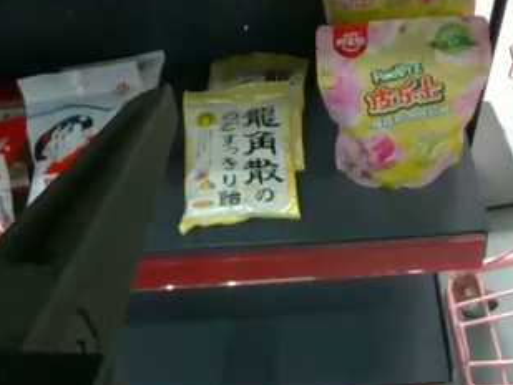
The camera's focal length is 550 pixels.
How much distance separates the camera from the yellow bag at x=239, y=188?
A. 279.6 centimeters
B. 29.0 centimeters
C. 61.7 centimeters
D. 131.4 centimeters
C
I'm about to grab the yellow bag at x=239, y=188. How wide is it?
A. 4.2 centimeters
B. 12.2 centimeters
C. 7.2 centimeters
B
